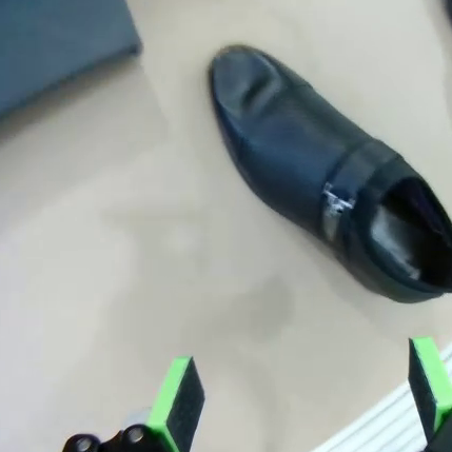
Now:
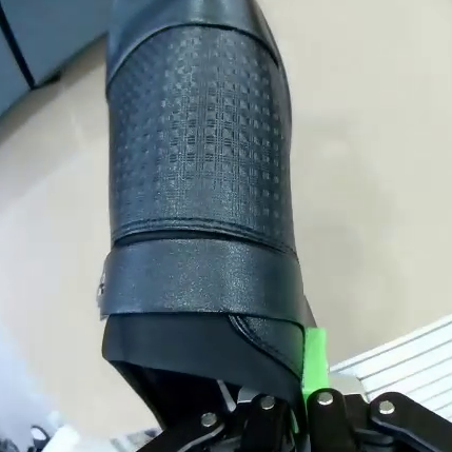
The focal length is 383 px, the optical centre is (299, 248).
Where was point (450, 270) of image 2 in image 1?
[369, 362]
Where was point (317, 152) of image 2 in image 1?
[216, 259]
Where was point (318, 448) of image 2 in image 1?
on the gripper
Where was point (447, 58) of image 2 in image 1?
hidden
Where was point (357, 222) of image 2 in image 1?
[267, 331]
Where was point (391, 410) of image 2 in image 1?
on the gripper
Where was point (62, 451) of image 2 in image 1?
out of view
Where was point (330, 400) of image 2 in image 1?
on the gripper
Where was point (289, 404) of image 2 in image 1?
on the gripper
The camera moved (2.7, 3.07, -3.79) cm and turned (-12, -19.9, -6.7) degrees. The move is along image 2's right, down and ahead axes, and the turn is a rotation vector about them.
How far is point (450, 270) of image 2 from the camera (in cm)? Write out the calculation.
Same point in image 1: (369, 362)
Lens distortion: too large to triangulate
Depth ≈ 37.6 cm
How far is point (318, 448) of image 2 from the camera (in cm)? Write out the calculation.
Same point in image 1: it moves with the camera, so can't triangulate
Depth ≈ 8.7 cm
